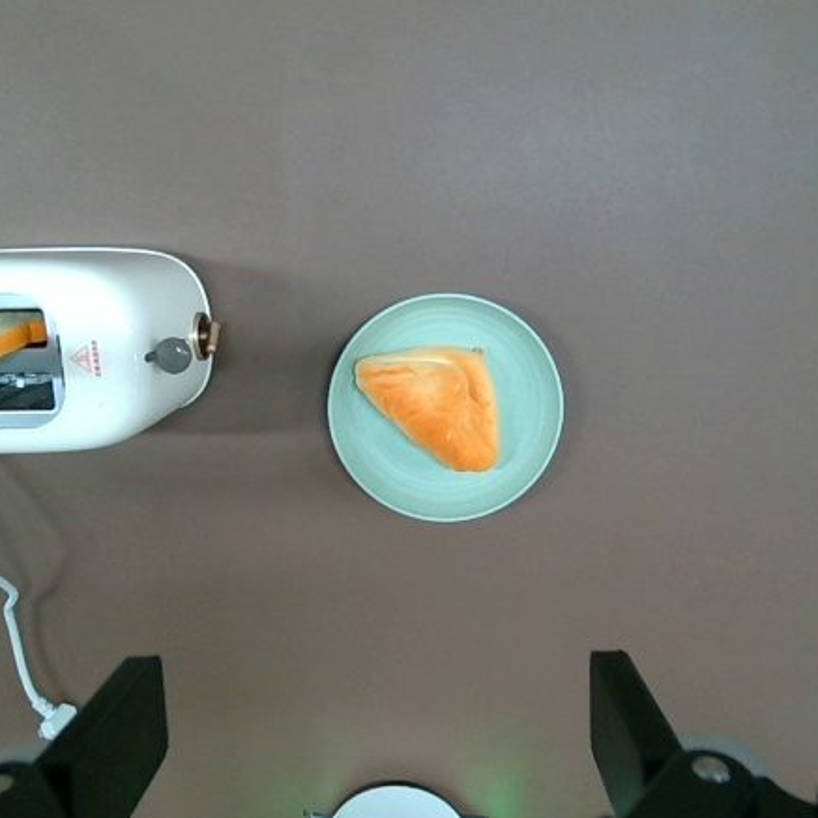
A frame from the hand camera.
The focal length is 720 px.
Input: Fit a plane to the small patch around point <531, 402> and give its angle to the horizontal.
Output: Approx. 15°
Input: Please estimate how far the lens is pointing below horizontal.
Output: Approx. 76°
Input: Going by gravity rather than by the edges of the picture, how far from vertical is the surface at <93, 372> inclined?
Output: Approx. 90°
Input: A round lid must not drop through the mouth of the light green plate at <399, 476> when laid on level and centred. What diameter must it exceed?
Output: Approx. 177 mm
